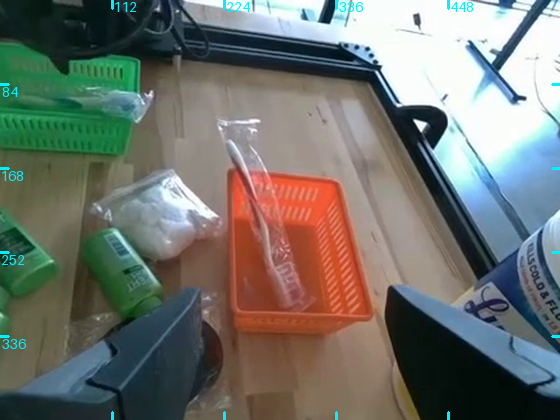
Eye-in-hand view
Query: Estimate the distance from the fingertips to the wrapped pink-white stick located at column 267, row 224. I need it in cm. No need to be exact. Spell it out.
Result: twenty-six centimetres
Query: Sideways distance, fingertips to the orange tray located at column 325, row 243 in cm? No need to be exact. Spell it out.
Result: right: five centimetres
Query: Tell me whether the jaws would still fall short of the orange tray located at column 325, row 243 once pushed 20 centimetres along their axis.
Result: yes
